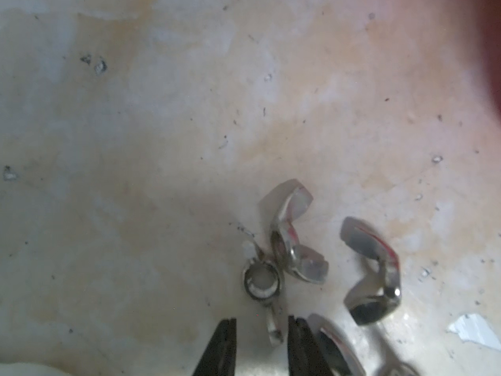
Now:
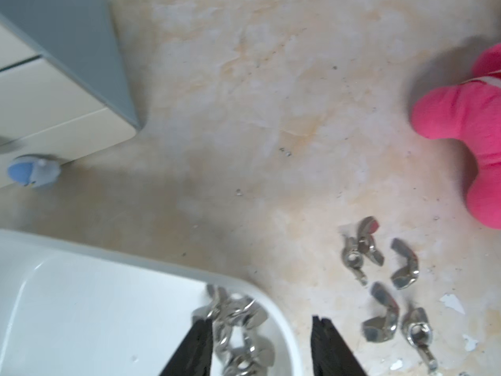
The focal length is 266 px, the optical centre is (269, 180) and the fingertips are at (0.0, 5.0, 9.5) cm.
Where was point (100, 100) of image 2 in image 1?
out of view
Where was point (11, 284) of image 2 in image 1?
out of view
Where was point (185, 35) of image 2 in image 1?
out of view
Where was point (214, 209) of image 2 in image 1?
out of view
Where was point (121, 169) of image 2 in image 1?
out of view
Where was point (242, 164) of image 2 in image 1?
[4, 108]
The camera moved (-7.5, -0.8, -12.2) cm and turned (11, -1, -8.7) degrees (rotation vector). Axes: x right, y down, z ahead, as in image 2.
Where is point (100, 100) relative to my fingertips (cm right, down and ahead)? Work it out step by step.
Same point in image 1: out of view, so can't triangulate
Estimated depth ≈ 18.0 cm
Right of the camera ≈ -11.4 cm
Down from the camera ≈ -5.1 cm
From the fingertips = (right, down, depth) - fingertips = (-11.4, -5.1, 18.0) - (0.0, 5.0, 9.5) = (-11.4, -10.1, 8.5) cm
Between the fingers? no
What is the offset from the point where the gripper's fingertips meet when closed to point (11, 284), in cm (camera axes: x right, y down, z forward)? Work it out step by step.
Same point in image 1: out of view, so can't triangulate
Estimated depth ≈ 21.5 cm
Right of the camera ≈ -20.9 cm
Down from the camera ≈ 7.9 cm
From the fingertips = (right, down, depth) - fingertips = (-20.9, 7.9, 21.5) - (0.0, 5.0, 9.5) = (-20.9, 2.9, 12.0) cm
Between the fingers? no
